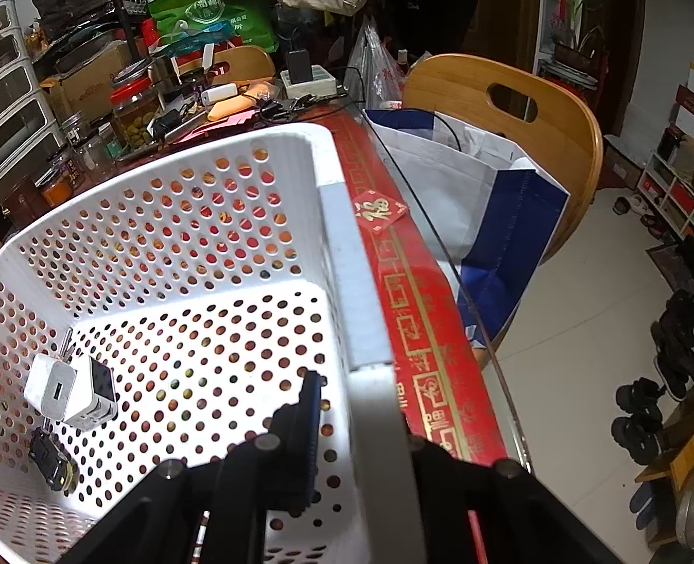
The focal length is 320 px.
In this photo, does point (161, 122) lie less than 30 centimetres from the point the shot was taken from? (yes/no)
No.
In this photo, does point (353, 254) lie less than 7 centimetres from the point the shot was taken from? (yes/no)
No.
In this photo, does point (525, 322) lie less than 80 centimetres from the point the shot was taken from? (yes/no)
No.
In this photo, does point (372, 60) lie less than 30 centimetres from the point the shot was taken from? (yes/no)
No.
In this photo, does point (151, 88) lie less than 30 centimetres from the point the shot was taken from? (yes/no)
No.
